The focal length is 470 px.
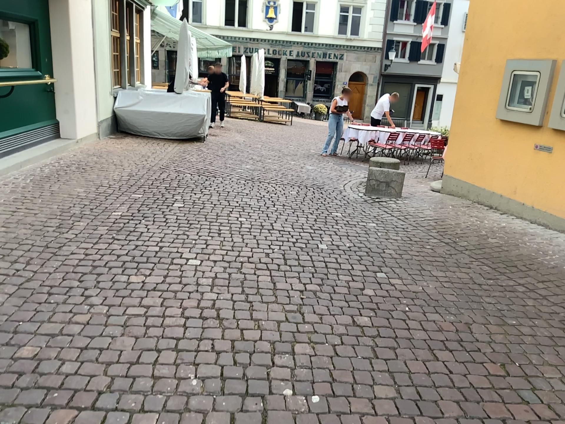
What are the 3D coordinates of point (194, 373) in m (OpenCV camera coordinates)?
(-0.39, 0.75, 2.18)

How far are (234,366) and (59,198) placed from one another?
3.40 metres

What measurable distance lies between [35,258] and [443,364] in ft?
9.12

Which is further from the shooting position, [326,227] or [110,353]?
[326,227]

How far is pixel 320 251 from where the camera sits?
398cm

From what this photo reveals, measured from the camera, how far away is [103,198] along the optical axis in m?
4.97

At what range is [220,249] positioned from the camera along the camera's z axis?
12.5ft

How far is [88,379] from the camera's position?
2092 mm

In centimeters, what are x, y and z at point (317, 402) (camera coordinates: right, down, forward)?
(17, 83, 205)

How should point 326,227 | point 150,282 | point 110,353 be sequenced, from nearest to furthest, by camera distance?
point 110,353 → point 150,282 → point 326,227

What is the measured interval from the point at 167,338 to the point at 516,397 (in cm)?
173

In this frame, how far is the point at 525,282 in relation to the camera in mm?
3707

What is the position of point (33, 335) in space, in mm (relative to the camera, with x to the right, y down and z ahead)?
(-1247, 628, 2393)

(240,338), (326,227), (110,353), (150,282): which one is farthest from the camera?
(326,227)

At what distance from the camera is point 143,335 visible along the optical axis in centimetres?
246

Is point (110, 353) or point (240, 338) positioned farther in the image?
point (240, 338)

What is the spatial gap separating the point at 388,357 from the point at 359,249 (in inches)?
68.5

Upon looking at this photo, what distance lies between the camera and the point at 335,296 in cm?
313

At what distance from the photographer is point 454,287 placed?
3.46m

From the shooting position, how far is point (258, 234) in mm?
4297

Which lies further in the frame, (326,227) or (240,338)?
(326,227)

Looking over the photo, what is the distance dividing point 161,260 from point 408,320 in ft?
5.87

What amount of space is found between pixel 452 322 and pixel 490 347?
0.94 ft
